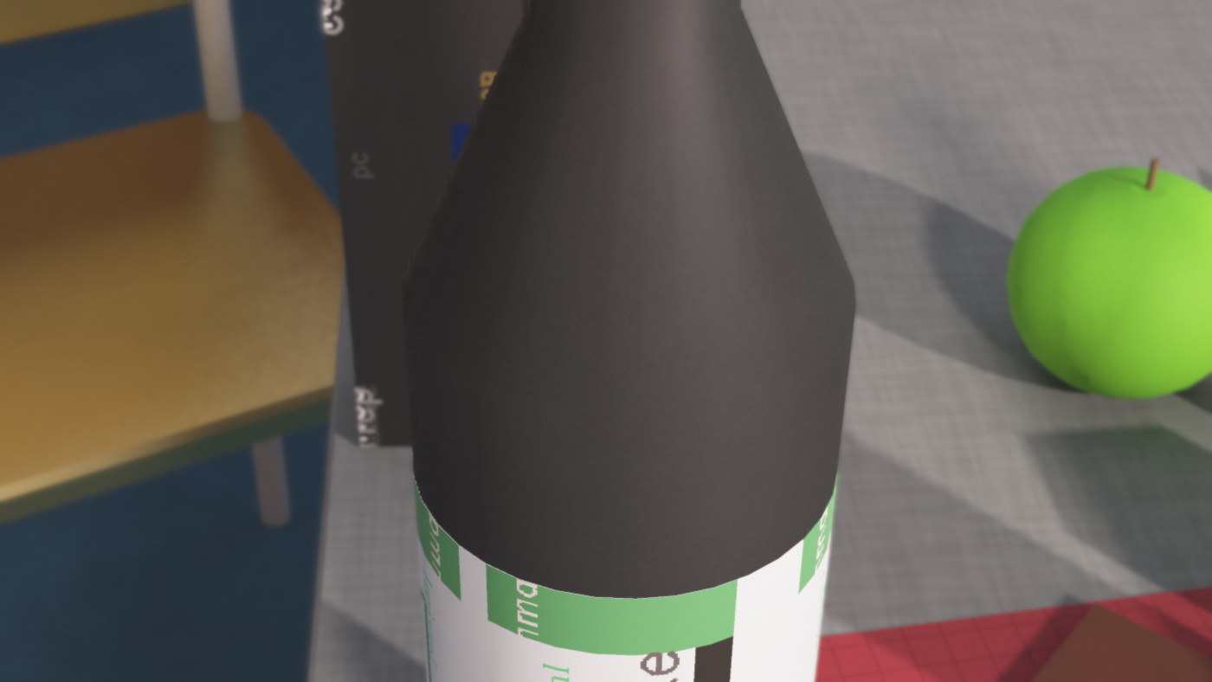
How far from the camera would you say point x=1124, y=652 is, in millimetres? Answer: The depth of point x=1124, y=652 is 485 millimeters.
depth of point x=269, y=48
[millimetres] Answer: Relative to the camera, point x=269, y=48 sits at a depth of 2652 millimeters.
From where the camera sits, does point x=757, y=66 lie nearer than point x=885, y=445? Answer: Yes
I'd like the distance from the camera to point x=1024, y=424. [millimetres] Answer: Point x=1024, y=424 lies at roughly 578 millimeters from the camera.
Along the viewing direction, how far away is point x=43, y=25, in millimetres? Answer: The z-distance from the camera to point x=43, y=25 is 1453 millimeters.
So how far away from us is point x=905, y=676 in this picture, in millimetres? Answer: From where the picture was taken, point x=905, y=676 is about 491 millimeters away.
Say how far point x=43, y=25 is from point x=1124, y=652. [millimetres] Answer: The distance separating point x=43, y=25 and point x=1124, y=652 is roughly 1174 millimeters.
